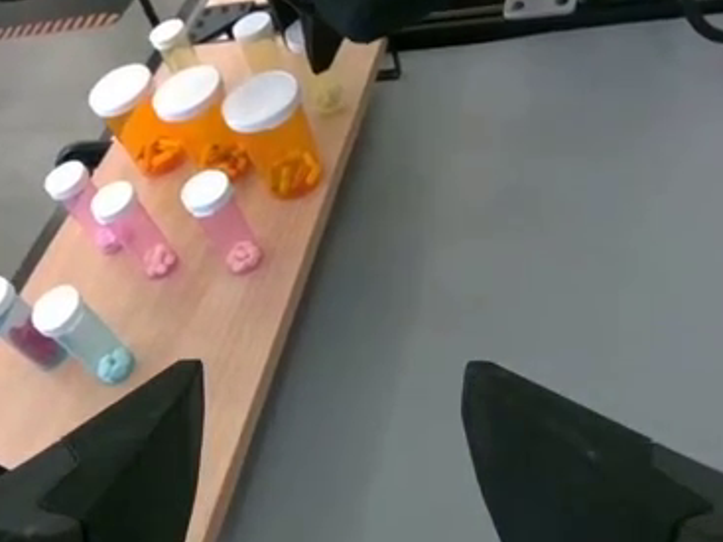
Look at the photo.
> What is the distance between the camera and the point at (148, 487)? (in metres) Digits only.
0.07
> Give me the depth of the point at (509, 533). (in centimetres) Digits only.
9
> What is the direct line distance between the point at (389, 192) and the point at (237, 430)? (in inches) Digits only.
8
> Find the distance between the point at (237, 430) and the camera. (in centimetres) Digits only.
31
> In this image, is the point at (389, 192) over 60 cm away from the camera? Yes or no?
No.
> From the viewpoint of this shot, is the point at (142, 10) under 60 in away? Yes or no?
No.
